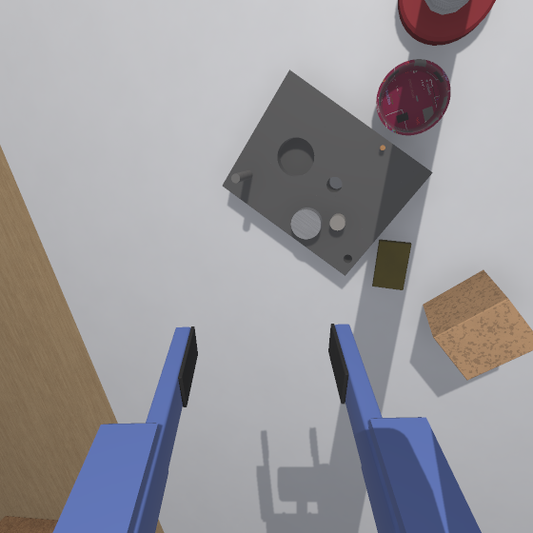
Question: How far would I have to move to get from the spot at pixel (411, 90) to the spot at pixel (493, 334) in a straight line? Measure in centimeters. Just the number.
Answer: 27.1

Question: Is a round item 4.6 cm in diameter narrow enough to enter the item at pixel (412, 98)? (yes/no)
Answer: Yes

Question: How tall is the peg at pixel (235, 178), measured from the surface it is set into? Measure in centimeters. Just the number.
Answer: 4.7

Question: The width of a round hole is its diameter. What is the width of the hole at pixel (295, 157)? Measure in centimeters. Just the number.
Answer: 4.3

